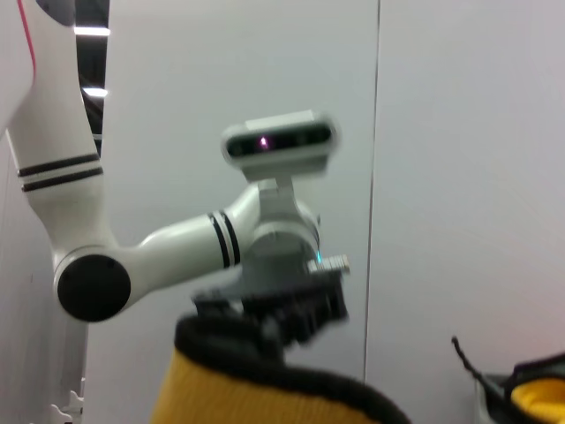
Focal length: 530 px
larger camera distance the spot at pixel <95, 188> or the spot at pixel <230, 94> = the spot at pixel <230, 94>
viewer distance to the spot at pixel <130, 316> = 760 mm
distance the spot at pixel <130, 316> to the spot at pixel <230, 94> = 347 mm
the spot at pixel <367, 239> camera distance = 778 mm
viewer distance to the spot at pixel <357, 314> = 775 mm
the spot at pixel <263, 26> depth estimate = 776 mm
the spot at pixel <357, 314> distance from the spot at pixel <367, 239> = 109 mm
